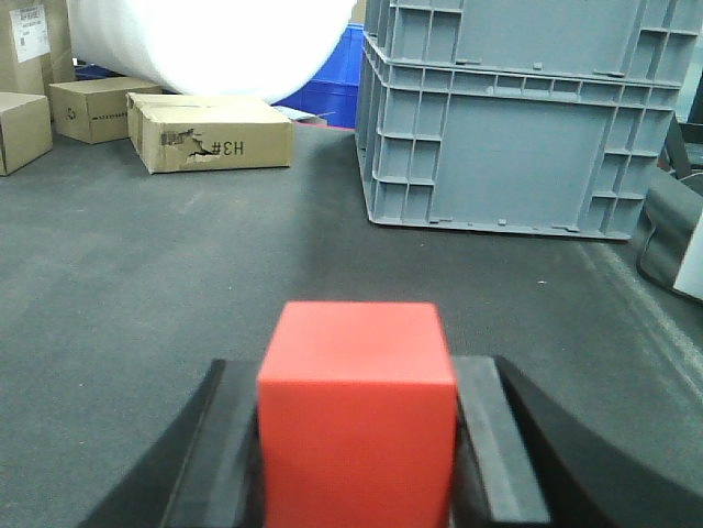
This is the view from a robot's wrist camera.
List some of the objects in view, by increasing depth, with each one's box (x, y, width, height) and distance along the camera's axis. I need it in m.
- gray plastic crate: [366, 0, 337, 86], 0.685 m
- gray plastic crate: [357, 38, 321, 202], 0.745 m
- brown cardboard box: [127, 94, 166, 80], 0.904 m
- brown cardboard box: [49, 77, 114, 67], 1.015 m
- brown cardboard box: [0, 0, 75, 95], 1.069 m
- white plastic roll: [68, 0, 288, 102], 1.174 m
- blue plastic bin: [76, 64, 35, 16], 1.297 m
- blue plastic bin: [277, 24, 87, 104], 1.555 m

